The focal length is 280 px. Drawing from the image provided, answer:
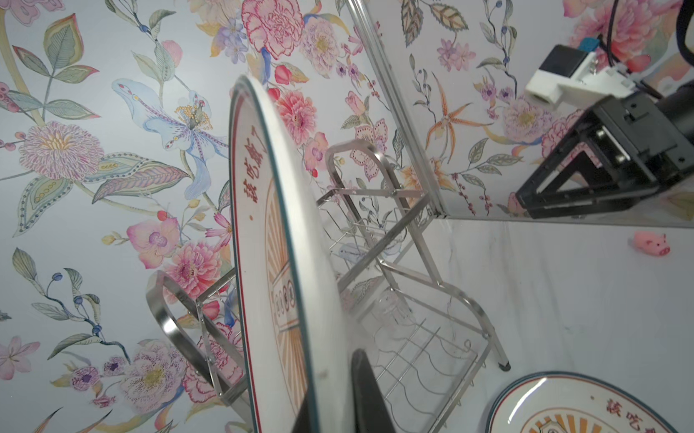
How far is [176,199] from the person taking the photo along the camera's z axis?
1.832ft

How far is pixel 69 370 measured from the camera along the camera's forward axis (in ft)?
1.549

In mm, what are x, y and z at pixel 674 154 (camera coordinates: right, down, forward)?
(220, -39, 191)

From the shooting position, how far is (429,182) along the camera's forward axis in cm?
95.3

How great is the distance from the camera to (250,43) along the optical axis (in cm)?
62.9

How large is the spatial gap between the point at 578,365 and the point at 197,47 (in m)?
0.857

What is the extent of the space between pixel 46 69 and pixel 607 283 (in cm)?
100.3

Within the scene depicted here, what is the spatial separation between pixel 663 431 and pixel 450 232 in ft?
1.809

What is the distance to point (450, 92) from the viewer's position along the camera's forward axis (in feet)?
2.438

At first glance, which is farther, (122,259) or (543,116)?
(543,116)

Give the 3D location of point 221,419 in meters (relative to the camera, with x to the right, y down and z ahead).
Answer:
(-0.271, 0.410, 0.616)

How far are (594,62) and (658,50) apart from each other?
0.388 m

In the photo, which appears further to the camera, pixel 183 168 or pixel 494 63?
pixel 494 63

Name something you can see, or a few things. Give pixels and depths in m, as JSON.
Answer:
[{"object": "pink pig toy", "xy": [650, 244], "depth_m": 0.496}]

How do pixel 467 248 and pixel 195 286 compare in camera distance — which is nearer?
pixel 195 286

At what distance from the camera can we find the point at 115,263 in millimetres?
505

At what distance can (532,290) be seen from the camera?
561 mm

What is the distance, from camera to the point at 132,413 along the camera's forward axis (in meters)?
0.525
